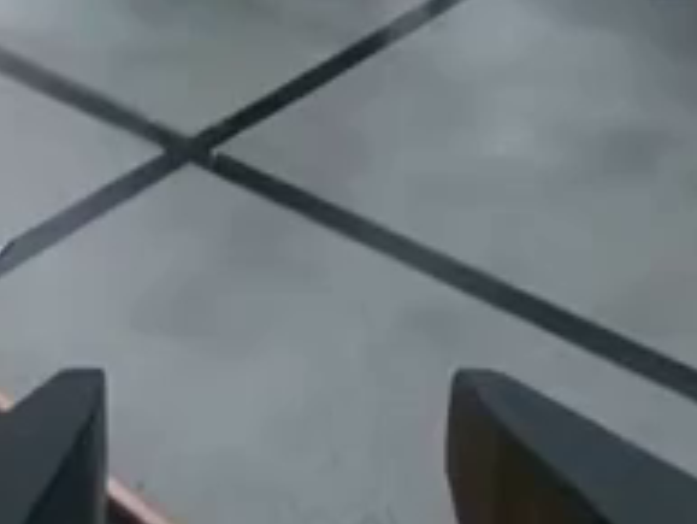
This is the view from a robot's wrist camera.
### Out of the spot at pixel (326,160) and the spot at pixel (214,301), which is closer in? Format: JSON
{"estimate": "spot at pixel (214,301)"}

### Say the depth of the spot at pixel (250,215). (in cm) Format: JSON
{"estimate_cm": 235}

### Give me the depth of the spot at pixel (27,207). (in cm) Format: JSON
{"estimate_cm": 233}

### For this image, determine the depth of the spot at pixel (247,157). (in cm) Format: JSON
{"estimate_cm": 252}

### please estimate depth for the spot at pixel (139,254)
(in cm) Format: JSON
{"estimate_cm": 224}

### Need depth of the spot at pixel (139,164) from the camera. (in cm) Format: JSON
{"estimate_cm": 247}

